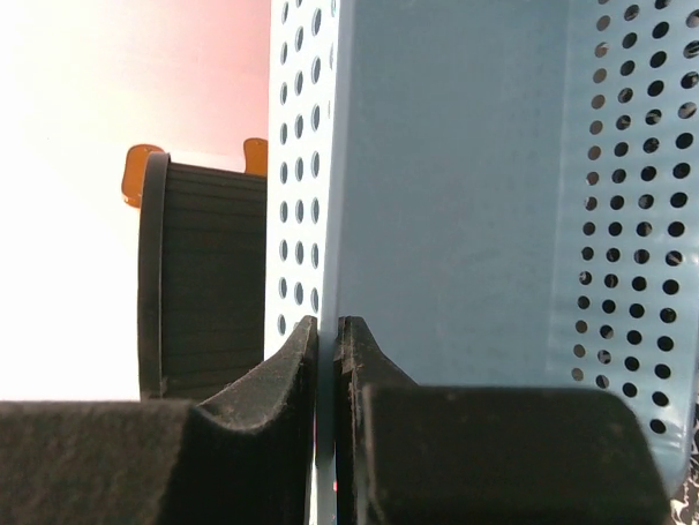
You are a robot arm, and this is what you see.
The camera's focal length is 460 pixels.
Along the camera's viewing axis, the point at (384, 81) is 0.19 m out.
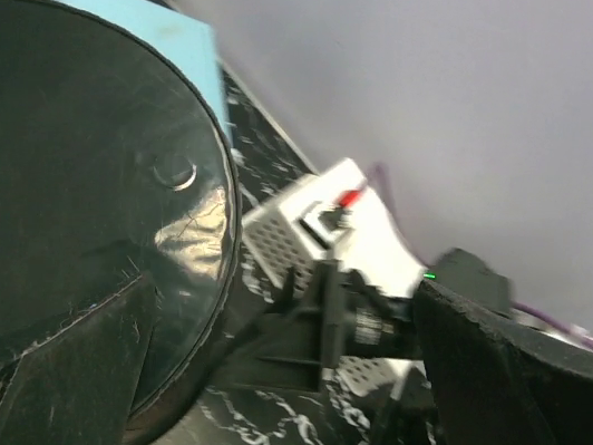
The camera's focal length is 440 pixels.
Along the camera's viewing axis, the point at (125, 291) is 0.12 m out.
